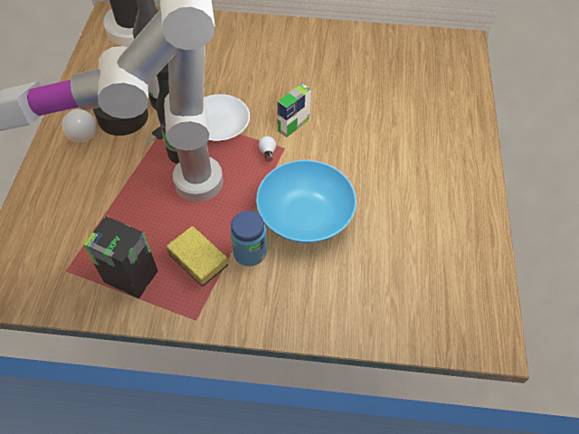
distance from camera to point x=12, y=303?

101.2cm

For this photo, is the jar at x=248, y=238 or the bowl at x=306, y=201 closer to the camera?

the jar

If you stretched a string from the box at x=121, y=256 straight to the jar at x=248, y=238, how long would it be?

20.5cm

The box at x=121, y=256 and point x=251, y=205: which one is nearer to the camera?

the box at x=121, y=256

Is point x=471, y=89 or is point x=512, y=112 the farther one from the camera?

point x=512, y=112

what's the real distance the bowl at x=306, y=201 to point x=12, y=303

55.7cm

